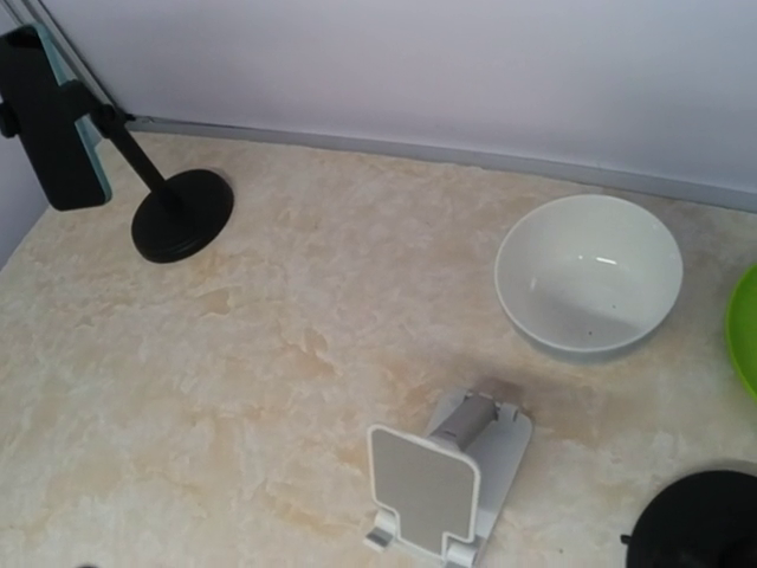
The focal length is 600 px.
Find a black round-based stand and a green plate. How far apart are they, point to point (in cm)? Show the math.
Black round-based stand: pixel (174, 225), depth ≈ 57.6 cm
Green plate: pixel (742, 307), depth ≈ 37.1 cm
Gap across the image ≈ 45.2 cm
Depth gap = 57.6 − 37.1 = 20.5 cm
Straight-line distance = √(gap across the image² + depth gap²) = √(45.2² + 20.5²) = 49.6 cm
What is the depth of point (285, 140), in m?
0.645
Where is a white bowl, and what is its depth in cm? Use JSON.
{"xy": [589, 266], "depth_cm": 41.0}
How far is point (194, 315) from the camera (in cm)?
52.4
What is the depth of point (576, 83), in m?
0.447
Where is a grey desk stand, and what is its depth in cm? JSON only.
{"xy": [440, 485], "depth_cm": 30.5}
